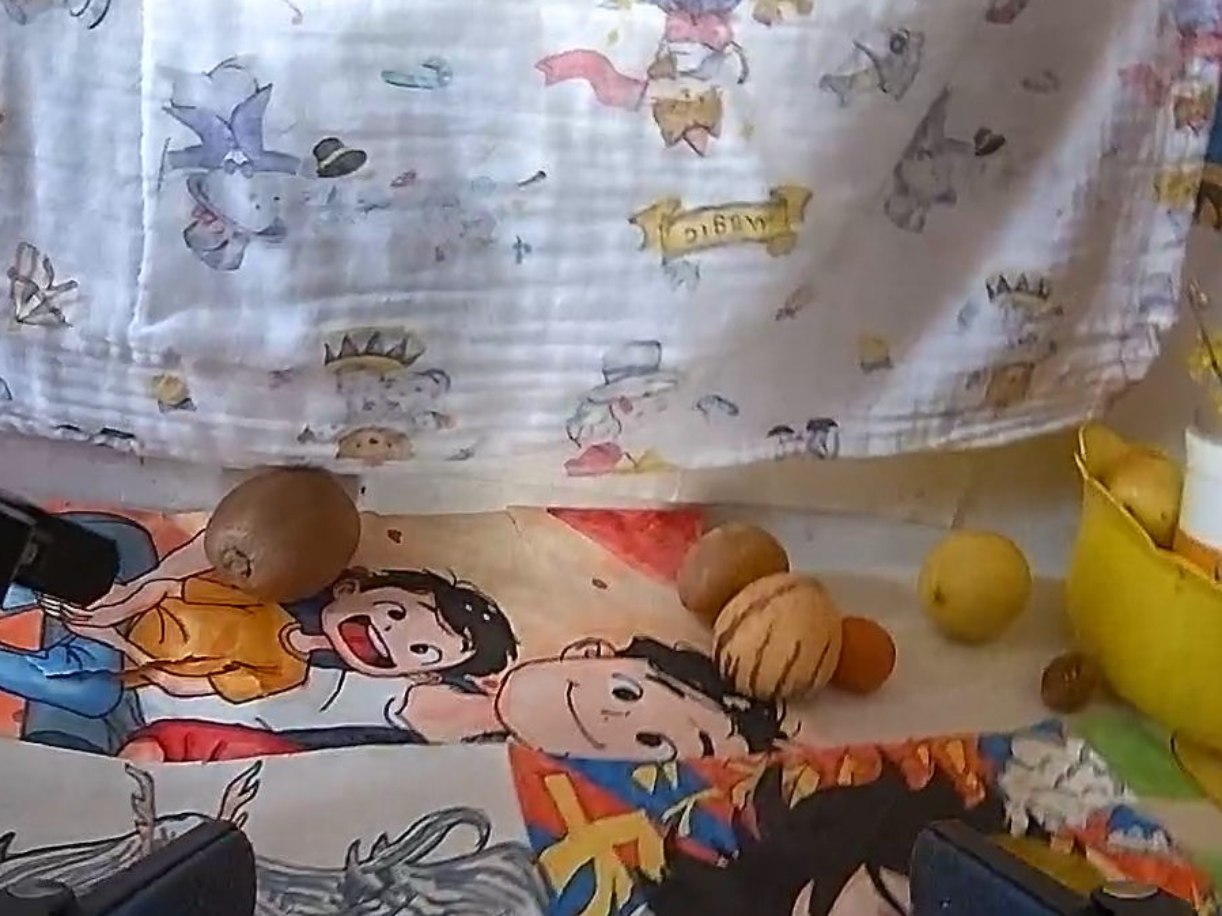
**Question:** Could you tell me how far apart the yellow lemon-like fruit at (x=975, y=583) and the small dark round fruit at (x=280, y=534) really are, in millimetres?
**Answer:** Roughly 316mm.

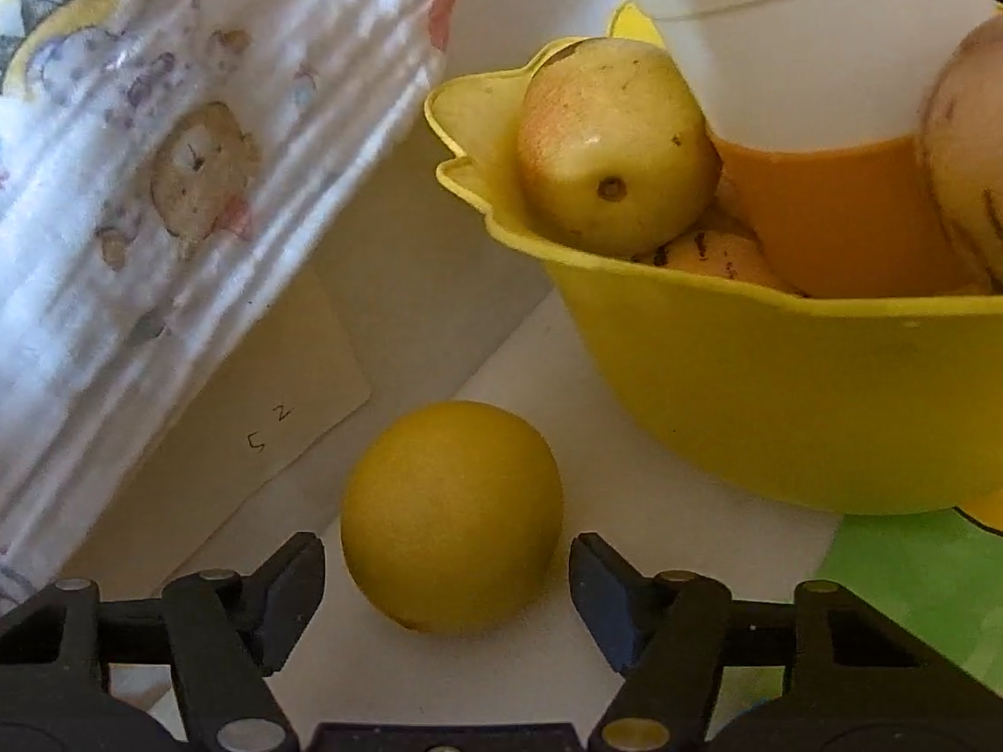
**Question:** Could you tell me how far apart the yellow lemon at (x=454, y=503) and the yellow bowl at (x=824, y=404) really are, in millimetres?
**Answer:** Roughly 79mm.

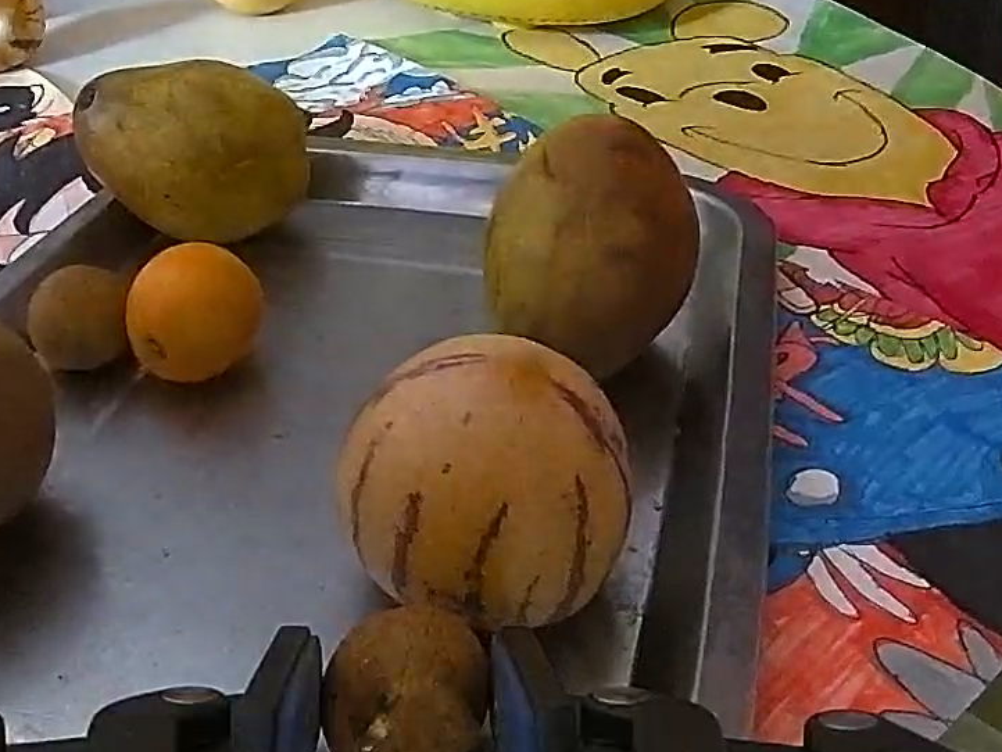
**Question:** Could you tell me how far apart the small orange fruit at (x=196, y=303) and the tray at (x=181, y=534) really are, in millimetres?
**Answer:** Roughly 58mm.

